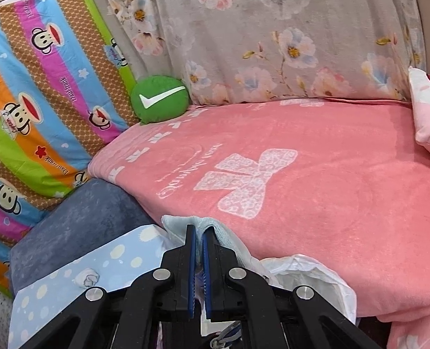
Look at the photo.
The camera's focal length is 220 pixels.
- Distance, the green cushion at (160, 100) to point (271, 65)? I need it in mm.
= 673
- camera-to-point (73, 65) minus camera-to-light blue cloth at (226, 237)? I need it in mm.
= 729
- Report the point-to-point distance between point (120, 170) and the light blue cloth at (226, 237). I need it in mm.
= 844
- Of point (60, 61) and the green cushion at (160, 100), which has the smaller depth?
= point (60, 61)
